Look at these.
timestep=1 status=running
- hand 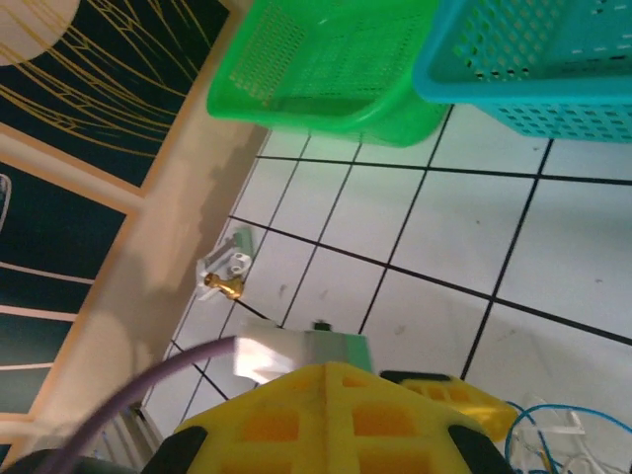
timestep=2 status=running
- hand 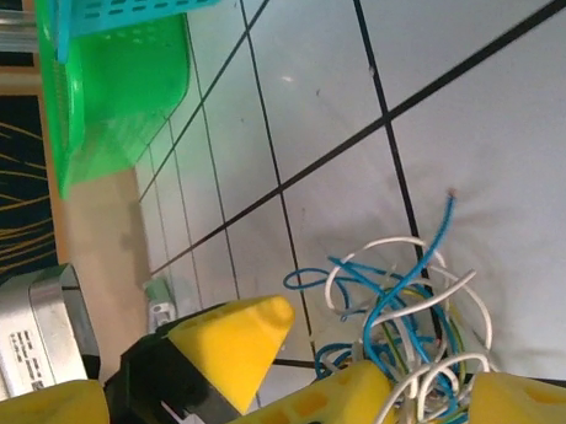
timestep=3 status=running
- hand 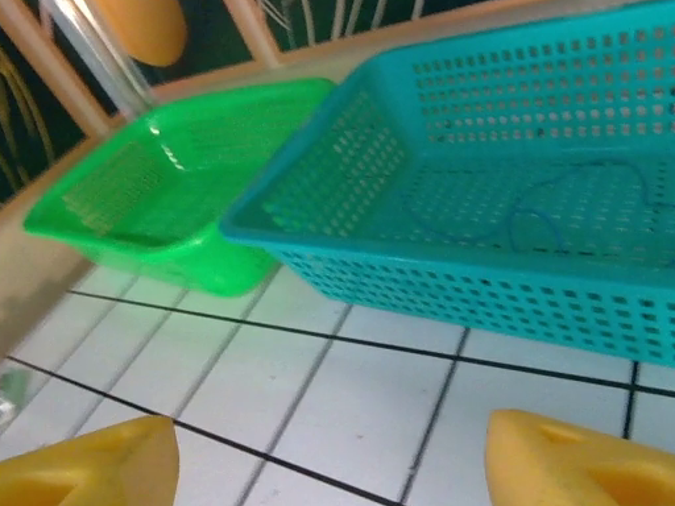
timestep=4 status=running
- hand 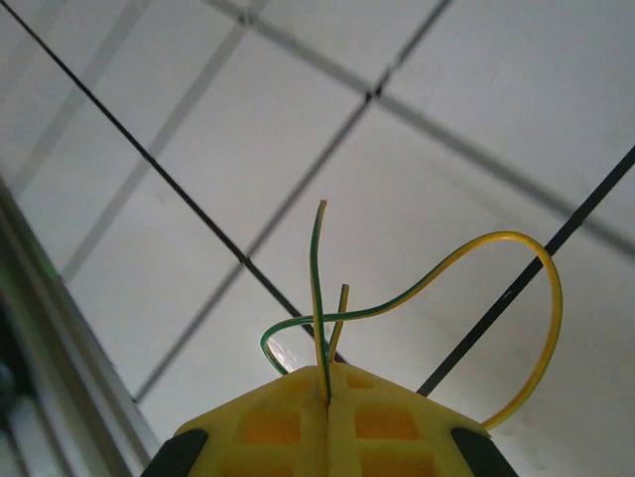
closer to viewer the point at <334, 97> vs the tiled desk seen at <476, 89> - The tiled desk seen at <476, 89>
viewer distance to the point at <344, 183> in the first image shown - 442mm
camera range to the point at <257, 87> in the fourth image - 213mm
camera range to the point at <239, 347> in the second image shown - 243mm
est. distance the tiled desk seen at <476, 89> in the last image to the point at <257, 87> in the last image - 113mm
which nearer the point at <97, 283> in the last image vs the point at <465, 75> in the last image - The point at <465, 75> in the last image
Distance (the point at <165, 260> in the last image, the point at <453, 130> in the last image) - 162mm
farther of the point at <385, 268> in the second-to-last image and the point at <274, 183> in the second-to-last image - The point at <274, 183> in the second-to-last image
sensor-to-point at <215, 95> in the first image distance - 549mm
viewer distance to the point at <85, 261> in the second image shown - 678mm
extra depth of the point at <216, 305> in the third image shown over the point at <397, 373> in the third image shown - 138mm
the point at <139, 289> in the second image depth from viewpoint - 698mm
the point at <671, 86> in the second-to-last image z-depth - 376mm
